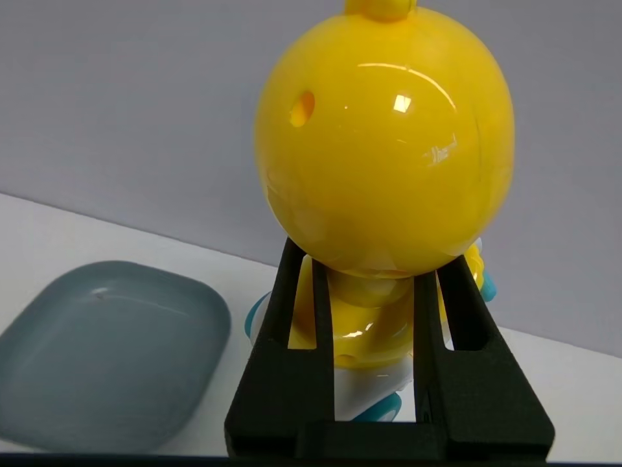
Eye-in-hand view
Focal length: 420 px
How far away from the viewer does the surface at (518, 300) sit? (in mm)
about 343 mm
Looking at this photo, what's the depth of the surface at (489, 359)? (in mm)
about 78 mm
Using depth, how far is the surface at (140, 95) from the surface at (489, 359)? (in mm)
about 294 mm
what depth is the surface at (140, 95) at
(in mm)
about 298 mm
